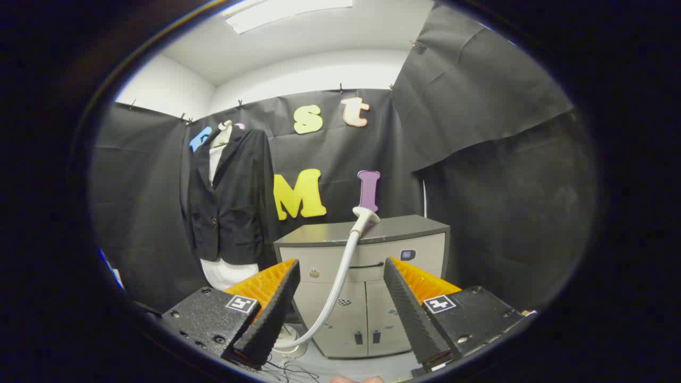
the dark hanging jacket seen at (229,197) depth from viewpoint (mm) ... 545
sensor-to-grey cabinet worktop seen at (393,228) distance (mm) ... 546
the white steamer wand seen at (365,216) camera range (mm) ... 561
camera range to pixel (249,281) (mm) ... 94
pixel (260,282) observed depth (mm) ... 97
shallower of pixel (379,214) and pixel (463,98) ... pixel (463,98)
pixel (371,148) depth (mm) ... 1053
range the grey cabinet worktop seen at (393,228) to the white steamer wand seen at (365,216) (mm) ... 106
